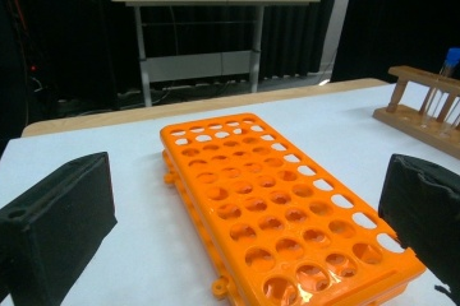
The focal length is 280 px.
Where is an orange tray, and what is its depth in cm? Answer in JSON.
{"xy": [303, 247], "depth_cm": 18.3}
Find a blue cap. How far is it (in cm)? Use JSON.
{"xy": [455, 52], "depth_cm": 35.0}
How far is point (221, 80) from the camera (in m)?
2.35
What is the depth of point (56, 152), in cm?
35.6
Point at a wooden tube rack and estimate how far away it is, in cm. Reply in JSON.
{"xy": [398, 115], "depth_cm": 44.5}
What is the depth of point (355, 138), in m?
0.41
